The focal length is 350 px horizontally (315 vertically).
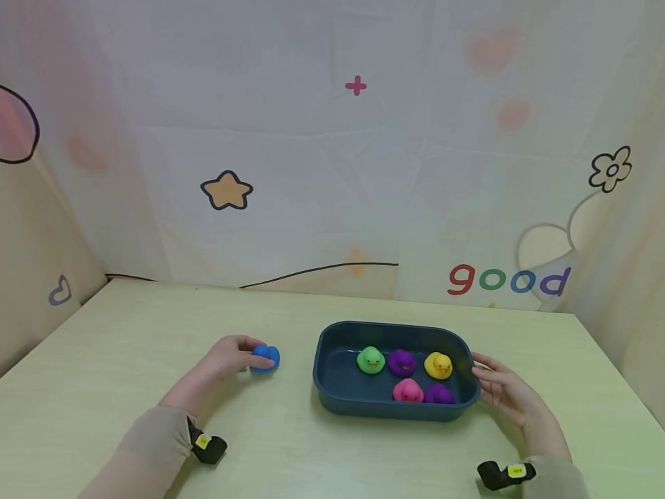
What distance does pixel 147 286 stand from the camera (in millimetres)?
784

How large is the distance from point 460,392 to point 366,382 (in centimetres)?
15.0

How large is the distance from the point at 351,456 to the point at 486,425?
0.677 feet

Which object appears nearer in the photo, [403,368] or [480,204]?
[403,368]

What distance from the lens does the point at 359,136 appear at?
623 millimetres

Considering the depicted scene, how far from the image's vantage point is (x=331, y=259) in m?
0.744

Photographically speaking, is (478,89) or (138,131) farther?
(138,131)

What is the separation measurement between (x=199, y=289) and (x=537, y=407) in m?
0.655

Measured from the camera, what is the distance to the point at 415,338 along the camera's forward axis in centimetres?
62.1

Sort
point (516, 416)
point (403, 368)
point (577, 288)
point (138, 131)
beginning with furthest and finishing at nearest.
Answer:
point (577, 288) → point (138, 131) → point (403, 368) → point (516, 416)

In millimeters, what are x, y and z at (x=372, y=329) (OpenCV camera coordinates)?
(74, 162, 644)

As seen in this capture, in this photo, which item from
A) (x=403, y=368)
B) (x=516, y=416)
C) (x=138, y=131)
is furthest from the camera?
(x=138, y=131)

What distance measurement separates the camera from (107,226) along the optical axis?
73.6 cm

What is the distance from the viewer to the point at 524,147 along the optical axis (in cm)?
60.2

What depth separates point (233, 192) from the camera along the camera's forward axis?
66.8 cm

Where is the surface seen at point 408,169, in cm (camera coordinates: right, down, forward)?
(14.0, -16.3, 64.0)

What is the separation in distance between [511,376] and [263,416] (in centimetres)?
36.6

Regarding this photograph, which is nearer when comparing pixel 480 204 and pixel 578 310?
pixel 480 204

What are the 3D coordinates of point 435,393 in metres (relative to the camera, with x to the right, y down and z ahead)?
(0.158, 0.244, 0.529)

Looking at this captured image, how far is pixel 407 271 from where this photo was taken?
2.412 ft

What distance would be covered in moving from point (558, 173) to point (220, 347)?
66.3cm

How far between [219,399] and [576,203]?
2.341 feet

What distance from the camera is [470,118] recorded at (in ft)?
1.948
